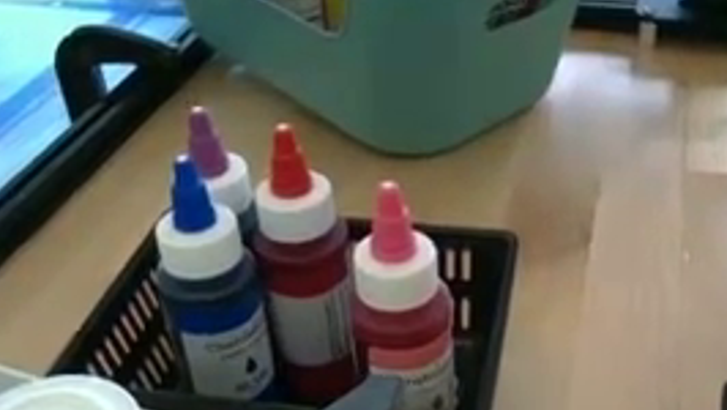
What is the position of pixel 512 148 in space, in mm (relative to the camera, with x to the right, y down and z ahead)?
(91, -34, 531)

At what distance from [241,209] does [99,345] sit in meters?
0.075

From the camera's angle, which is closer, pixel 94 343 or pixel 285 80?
pixel 94 343

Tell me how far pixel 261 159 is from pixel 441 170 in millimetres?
108

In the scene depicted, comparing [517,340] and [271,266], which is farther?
[517,340]

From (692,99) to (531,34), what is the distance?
0.137 meters

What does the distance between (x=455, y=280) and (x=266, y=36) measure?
23.7 cm

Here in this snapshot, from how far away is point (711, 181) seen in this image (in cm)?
48.8

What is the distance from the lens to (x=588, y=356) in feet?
1.248

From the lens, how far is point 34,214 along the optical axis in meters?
0.493

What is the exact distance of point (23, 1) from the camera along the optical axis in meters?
3.186

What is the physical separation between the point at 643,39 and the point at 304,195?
412 mm

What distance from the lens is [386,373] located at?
0.983 ft

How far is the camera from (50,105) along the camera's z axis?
2529 millimetres

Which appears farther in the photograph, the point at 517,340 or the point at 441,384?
the point at 517,340

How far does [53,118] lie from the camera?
8.099 feet

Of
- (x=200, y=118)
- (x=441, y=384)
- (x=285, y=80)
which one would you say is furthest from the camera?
(x=285, y=80)

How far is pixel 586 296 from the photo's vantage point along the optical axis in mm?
415

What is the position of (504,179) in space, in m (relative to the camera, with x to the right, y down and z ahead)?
(0.082, -0.015, 0.506)

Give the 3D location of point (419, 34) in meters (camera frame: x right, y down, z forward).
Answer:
(0.030, -0.088, 0.465)

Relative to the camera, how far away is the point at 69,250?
0.478m

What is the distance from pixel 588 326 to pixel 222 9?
31.5 cm

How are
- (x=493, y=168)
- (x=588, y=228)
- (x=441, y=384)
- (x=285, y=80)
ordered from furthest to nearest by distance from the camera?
1. (x=285, y=80)
2. (x=493, y=168)
3. (x=588, y=228)
4. (x=441, y=384)
